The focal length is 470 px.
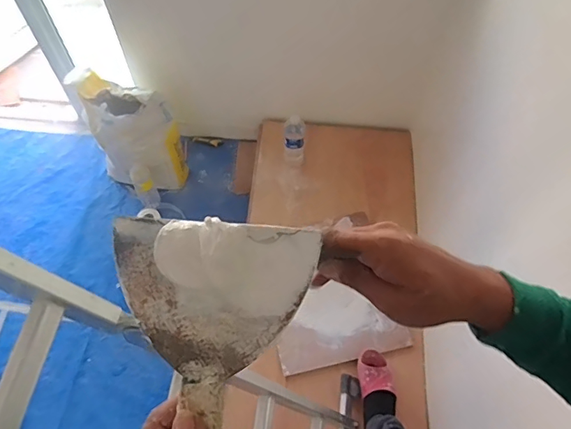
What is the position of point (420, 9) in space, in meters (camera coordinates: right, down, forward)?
(0.429, -0.651, 1.488)

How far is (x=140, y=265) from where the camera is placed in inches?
12.85

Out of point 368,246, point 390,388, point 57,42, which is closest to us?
point 368,246

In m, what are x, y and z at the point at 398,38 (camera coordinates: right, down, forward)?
(0.386, -0.601, 1.604)

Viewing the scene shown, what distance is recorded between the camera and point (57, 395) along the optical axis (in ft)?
5.156

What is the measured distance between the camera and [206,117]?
2007 millimetres

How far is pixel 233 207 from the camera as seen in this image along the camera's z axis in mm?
2007

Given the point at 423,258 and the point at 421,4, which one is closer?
the point at 423,258

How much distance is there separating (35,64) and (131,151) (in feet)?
3.541

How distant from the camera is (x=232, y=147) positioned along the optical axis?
6.887 ft

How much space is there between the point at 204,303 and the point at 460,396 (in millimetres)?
1074

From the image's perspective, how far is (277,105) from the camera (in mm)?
1963

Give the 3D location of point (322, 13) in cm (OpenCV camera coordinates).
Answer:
(12.7, -69.3, 161.9)

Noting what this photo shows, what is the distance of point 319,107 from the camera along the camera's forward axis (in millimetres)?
1920

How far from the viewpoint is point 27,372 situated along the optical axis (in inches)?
20.52

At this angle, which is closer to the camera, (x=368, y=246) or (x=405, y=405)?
(x=368, y=246)

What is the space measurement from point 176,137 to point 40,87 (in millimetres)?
978

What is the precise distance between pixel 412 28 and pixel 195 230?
4.826 feet

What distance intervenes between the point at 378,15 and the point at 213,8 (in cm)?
57.5

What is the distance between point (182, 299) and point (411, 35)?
1.499 meters

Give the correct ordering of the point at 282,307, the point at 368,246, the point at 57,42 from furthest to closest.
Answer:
the point at 57,42 → the point at 368,246 → the point at 282,307

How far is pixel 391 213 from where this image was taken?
170.0cm

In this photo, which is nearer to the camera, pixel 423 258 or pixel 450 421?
pixel 423 258
